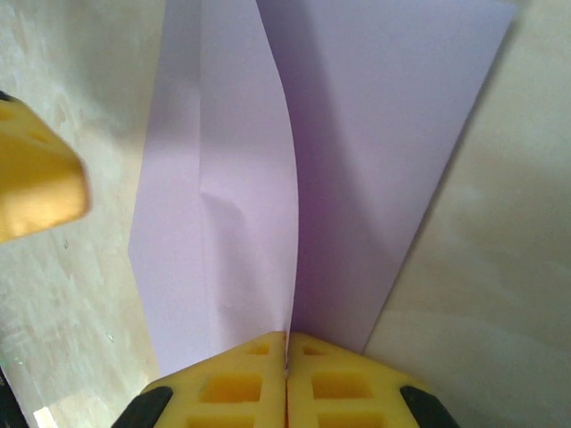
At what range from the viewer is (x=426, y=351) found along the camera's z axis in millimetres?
72

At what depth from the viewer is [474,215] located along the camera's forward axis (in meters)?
0.06

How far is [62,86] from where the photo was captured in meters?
0.16

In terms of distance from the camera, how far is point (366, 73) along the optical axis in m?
0.07

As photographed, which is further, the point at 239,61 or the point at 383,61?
the point at 239,61

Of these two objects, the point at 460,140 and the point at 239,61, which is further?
the point at 239,61

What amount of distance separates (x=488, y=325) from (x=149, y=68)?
0.12 meters

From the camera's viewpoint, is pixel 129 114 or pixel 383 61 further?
pixel 129 114

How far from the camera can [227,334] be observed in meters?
0.11

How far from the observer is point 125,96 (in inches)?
5.14

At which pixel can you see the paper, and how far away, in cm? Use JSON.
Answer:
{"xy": [357, 134], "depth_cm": 7.4}

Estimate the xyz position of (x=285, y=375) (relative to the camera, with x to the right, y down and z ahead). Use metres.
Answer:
(0.000, 0.031, 0.068)

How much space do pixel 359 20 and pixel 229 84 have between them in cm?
3.8

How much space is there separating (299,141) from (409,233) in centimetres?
3.3

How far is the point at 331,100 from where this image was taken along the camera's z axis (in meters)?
0.08

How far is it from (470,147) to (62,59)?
0.584ft

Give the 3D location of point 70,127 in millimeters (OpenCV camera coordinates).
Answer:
(-101, -42, 164)

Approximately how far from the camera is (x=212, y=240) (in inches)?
4.12
